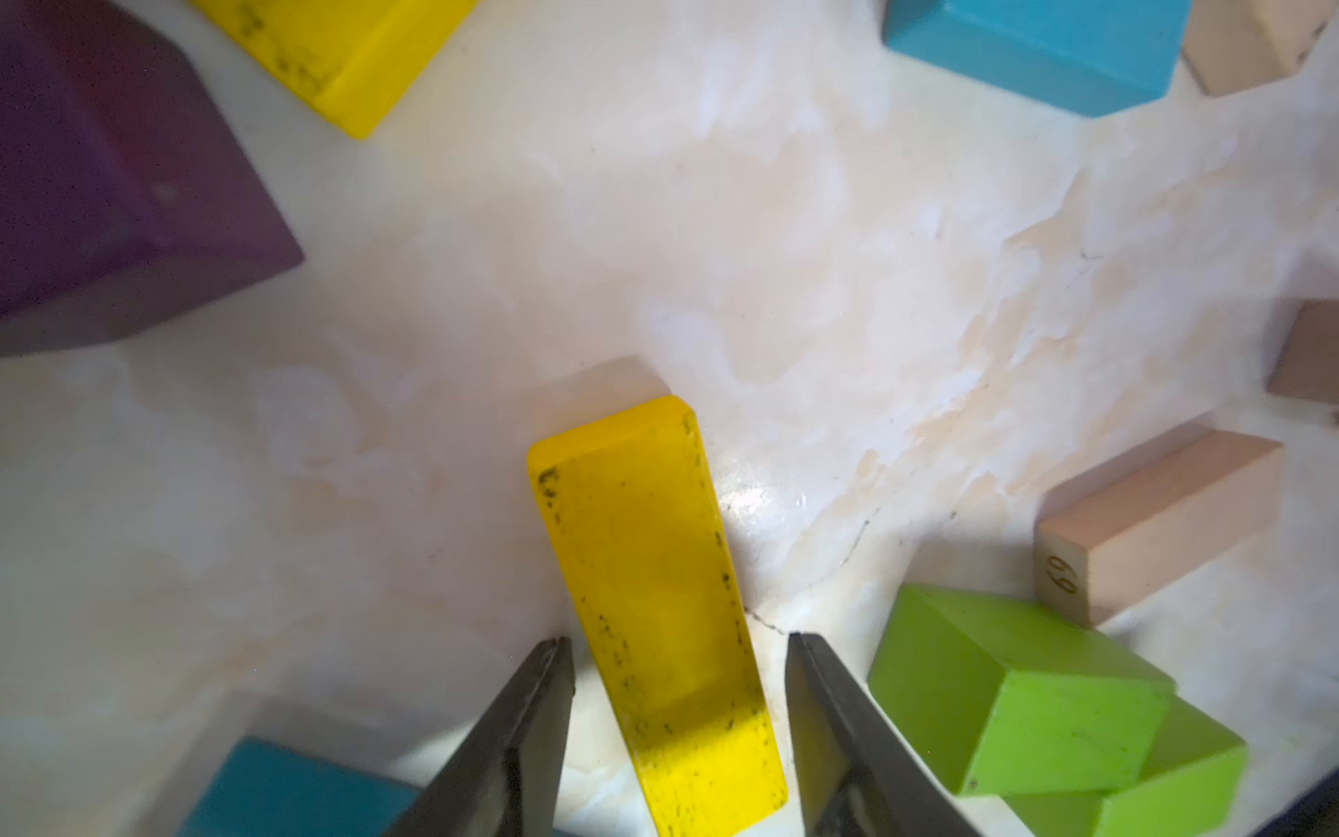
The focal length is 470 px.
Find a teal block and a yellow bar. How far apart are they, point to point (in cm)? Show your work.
Teal block: at (1085, 56), depth ≈ 8.7 cm
Yellow bar: at (621, 478), depth ≈ 7.7 cm
Offset in the image plane ≈ 11.1 cm
Depth offset = 8.7 − 7.7 = 1.0 cm
Straight-line distance = √(offset in the image plane² + depth offset²) = √(11.1² + 1.0²) = 11.1 cm
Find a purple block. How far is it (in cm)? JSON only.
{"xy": [141, 222], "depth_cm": 4.4}
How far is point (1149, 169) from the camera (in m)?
0.12
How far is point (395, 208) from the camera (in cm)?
7.4
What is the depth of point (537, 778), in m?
0.08
